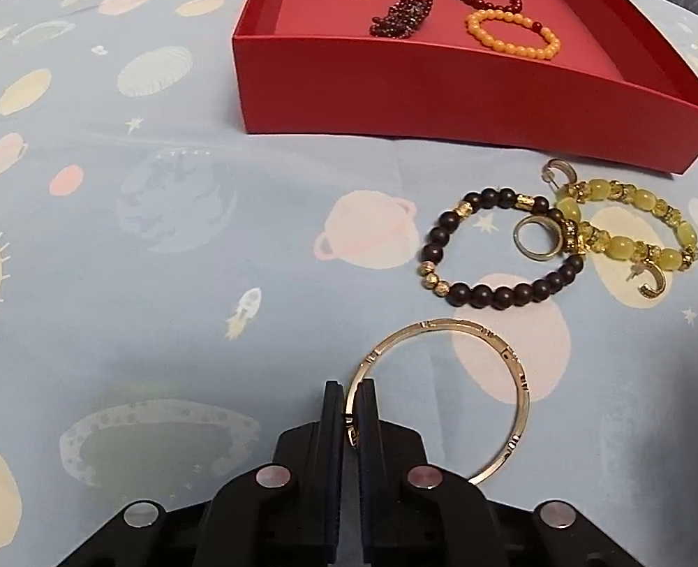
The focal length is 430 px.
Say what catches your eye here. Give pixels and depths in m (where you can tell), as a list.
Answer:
- dark bead bracelet (495, 292)
- yellow bead bracelet (628, 233)
- blue space-print cloth (70, 247): 0.153 m
- thin gold bangle (516, 380)
- red box (461, 107): 0.164 m
- gold ring (535, 238)

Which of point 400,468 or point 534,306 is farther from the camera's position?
point 534,306

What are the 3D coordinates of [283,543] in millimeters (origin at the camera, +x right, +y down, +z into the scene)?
(-12, 46, 66)

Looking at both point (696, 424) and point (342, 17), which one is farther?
point (342, 17)

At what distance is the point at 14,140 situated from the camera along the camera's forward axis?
0.599 ft

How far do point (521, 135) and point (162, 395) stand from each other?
0.596 feet

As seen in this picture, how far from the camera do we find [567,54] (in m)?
0.236

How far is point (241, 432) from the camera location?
5.03 inches

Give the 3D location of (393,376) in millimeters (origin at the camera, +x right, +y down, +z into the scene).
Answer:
(14, 30, 137)

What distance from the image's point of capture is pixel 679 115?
0.151 metres

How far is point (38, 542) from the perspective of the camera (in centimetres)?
10.2

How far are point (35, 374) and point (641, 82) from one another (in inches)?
14.32

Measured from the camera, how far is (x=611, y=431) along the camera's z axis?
130mm

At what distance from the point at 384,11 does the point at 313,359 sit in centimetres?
23.1

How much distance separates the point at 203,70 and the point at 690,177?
0.296m

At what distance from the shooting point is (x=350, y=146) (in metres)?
0.179

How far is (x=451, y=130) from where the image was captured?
177 mm

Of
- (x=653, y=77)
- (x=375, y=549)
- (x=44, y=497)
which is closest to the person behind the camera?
(x=375, y=549)
